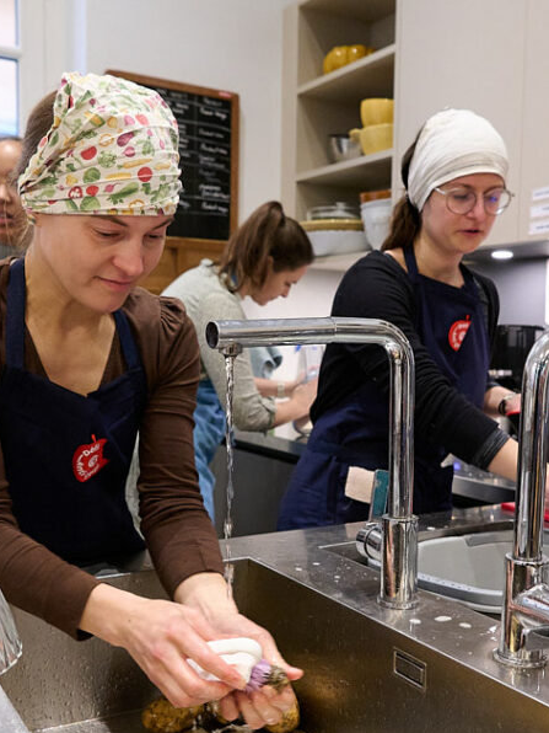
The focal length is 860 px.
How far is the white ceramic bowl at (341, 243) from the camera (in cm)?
284.2
